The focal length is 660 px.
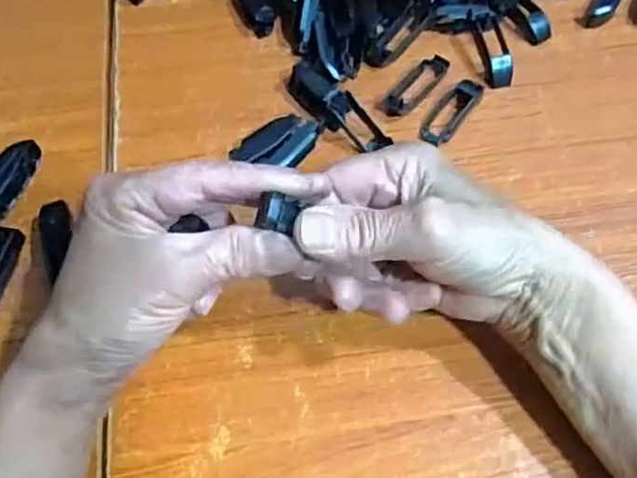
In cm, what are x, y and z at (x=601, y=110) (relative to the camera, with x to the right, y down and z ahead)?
(18.1, -8.2, 41.7)

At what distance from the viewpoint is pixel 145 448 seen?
32.4 cm

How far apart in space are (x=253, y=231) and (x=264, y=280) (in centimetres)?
8.8

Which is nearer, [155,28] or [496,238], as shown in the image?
[496,238]

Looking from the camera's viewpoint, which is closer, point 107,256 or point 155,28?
point 107,256

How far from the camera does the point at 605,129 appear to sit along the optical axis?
40.9cm

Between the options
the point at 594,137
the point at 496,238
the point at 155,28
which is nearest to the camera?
the point at 496,238

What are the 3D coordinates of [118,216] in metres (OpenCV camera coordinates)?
(-0.086, -0.009, 0.282)

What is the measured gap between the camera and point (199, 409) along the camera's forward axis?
33.2 centimetres

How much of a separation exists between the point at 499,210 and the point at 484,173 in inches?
4.85

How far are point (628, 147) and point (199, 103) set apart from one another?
0.890ft

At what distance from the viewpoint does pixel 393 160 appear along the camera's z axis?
0.981 ft

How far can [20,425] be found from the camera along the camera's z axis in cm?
27.4

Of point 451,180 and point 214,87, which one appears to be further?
point 214,87

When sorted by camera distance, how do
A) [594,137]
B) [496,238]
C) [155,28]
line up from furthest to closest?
[155,28] > [594,137] > [496,238]

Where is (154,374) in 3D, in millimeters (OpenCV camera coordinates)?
(-85, 70, 341)

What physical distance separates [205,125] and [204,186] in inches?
5.88

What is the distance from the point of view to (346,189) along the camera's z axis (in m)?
0.30

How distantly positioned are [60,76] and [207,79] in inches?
3.93

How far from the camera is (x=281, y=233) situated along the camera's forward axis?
0.28 metres

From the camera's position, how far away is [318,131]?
1.311ft

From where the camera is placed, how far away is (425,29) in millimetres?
445

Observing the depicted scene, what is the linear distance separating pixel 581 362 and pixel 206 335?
187mm
